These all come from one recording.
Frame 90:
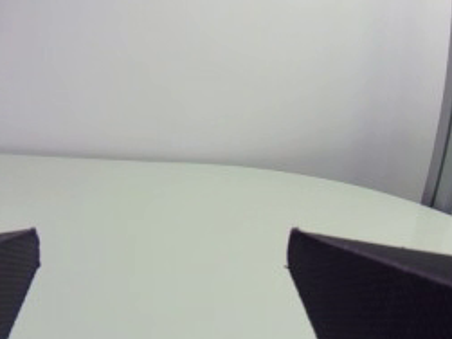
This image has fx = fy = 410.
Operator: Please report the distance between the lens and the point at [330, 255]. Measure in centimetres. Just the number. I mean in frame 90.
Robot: 8.8
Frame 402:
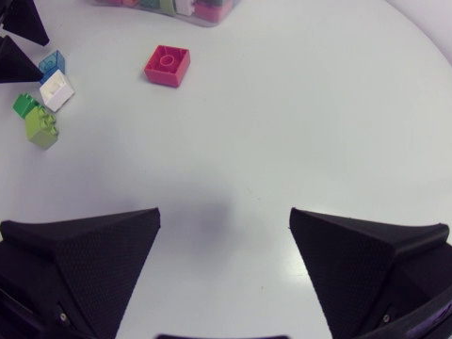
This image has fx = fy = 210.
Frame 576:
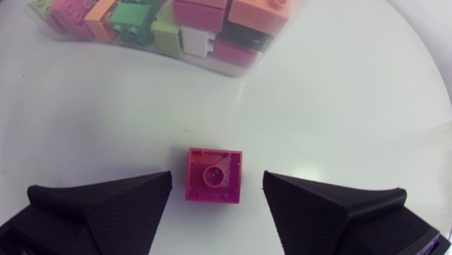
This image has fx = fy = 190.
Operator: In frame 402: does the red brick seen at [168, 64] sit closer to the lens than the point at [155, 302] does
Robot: No
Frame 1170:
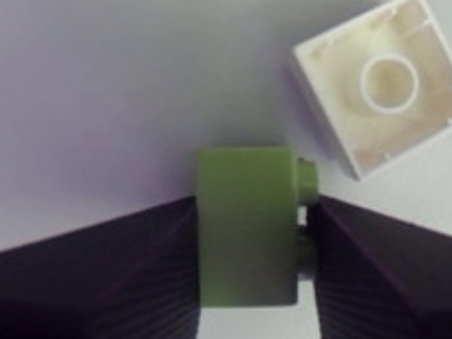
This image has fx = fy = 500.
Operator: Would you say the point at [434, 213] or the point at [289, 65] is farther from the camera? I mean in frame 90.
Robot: point at [289, 65]
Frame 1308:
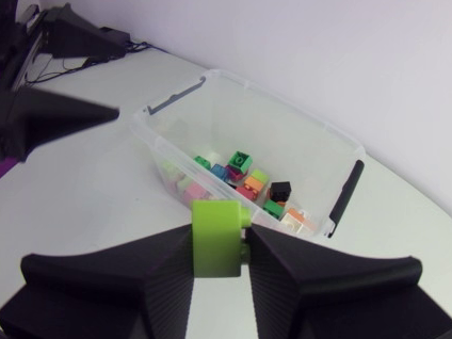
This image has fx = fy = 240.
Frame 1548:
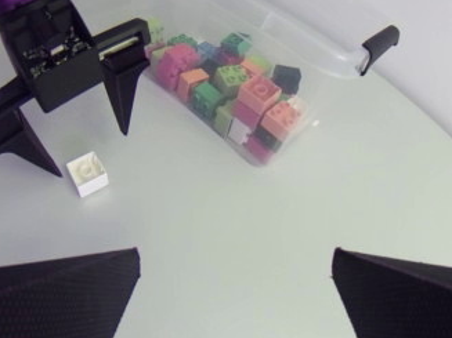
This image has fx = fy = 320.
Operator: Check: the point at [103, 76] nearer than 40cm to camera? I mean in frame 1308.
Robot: No
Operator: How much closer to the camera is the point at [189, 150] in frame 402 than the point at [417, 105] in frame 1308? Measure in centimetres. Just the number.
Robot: 22.5
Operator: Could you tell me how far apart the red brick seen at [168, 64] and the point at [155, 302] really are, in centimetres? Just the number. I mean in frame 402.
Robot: 20.9
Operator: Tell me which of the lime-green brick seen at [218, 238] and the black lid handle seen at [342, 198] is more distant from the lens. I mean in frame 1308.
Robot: black lid handle
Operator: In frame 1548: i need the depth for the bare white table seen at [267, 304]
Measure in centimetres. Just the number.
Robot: 26.8
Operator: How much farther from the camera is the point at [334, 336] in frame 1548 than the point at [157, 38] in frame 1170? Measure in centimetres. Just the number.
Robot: 13.5
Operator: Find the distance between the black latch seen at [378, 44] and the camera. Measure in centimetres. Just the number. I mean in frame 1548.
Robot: 22.3
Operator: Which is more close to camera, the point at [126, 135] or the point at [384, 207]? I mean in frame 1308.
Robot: point at [384, 207]
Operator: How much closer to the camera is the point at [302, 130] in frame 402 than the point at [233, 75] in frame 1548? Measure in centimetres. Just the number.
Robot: 10.6
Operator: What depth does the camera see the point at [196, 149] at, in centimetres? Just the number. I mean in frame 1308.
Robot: 46.1
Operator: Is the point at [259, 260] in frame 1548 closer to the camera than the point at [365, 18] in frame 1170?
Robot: No
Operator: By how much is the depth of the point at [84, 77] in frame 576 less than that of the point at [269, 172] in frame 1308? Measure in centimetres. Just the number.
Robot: 30.9
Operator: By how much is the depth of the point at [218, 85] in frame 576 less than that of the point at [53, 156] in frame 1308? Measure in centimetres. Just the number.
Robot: 32.6
